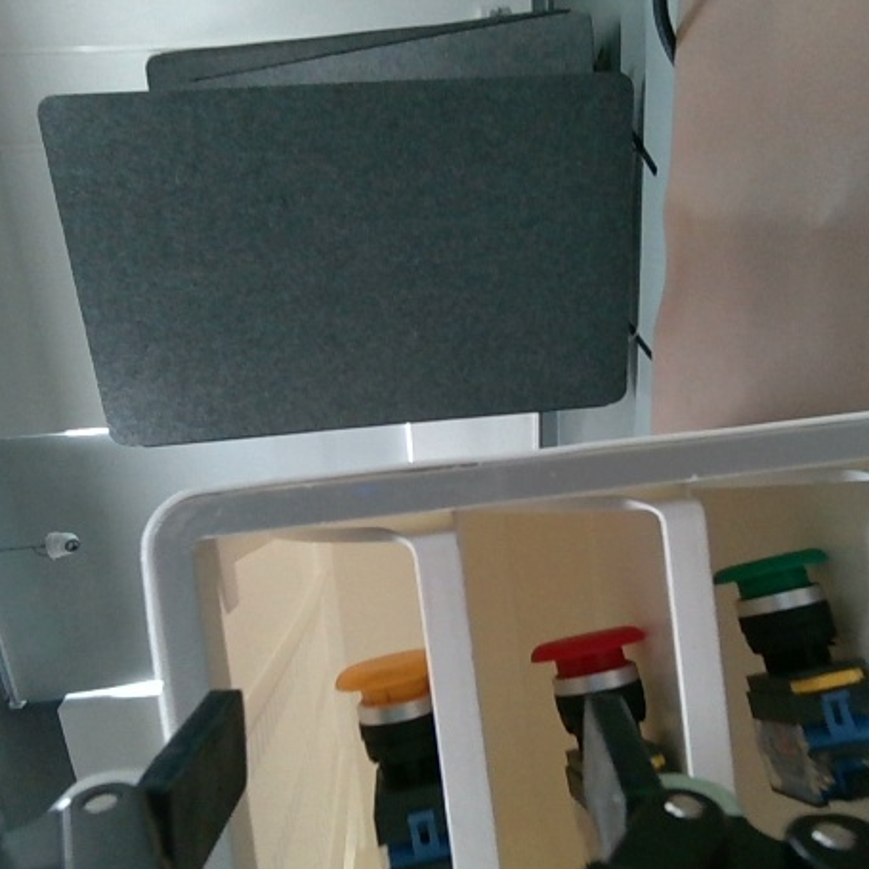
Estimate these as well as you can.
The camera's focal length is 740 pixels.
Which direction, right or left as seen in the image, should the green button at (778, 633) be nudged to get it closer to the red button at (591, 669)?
left
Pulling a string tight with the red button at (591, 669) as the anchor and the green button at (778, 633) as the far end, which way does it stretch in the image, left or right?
right
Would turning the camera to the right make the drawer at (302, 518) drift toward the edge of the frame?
yes
